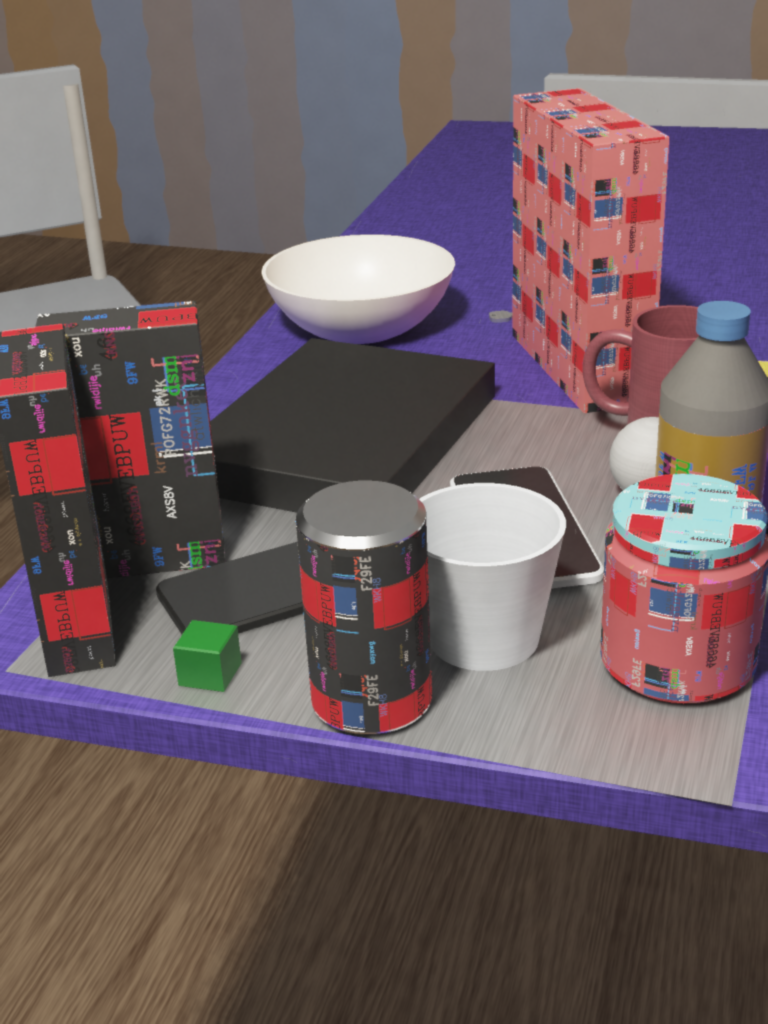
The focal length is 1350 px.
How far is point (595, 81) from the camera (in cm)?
215.1
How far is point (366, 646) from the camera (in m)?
0.682
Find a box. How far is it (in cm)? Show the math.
Position in the image: (584, 233)
Edges: (591, 94), (591, 412)
Span in the image = 412 − 94 = 318 px
True span ≈ 25.0 cm
Depth = focal length × true span ÷ span in the image = 1350 × 25.0 ÷ 318 = 106.1 cm
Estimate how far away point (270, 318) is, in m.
1.245
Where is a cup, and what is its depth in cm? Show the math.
Position in the image: (495, 595)
Edges: (491, 483), (503, 668)
Span in the image = √((503 − 491)² + (668 − 483)²) = 185 px
True span ≈ 10.8 cm
Depth = focal length × true span ÷ span in the image = 1350 × 10.8 ÷ 185 = 78.8 cm
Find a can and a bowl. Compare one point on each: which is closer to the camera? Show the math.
Can: at (366, 605), depth ≈ 67.0 cm
Bowl: at (359, 279), depth ≈ 126.0 cm
Compare the depths: 67.0 < 126.0
Closer: can
